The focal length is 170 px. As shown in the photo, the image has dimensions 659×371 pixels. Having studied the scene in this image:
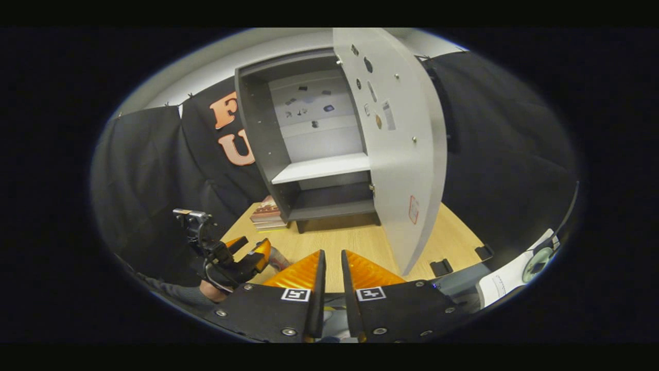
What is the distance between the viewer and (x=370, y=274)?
0.099 meters

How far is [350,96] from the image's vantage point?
654 mm

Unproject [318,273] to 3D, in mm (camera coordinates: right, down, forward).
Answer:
(-9, 69, 104)

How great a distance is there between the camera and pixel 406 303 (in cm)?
5.6

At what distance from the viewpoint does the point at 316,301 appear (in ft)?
0.231

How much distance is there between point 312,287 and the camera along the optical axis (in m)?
0.085

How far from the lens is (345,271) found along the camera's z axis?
0.107m

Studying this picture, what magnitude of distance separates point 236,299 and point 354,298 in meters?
0.064

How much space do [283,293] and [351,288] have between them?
0.131ft

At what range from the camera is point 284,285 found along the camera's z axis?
0.084 meters

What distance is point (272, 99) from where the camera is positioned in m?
0.613

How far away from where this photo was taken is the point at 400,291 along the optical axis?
6.7 cm

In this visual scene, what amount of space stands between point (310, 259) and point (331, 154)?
0.704 m

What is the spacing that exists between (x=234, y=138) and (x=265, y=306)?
0.963 m

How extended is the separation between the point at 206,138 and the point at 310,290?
3.485 feet

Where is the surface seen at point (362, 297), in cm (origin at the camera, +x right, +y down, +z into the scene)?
(1.7, 6.4, 6.7)

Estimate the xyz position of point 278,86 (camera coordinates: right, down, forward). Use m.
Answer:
(-0.239, -0.536, 0.581)

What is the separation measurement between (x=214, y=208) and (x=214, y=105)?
0.741m
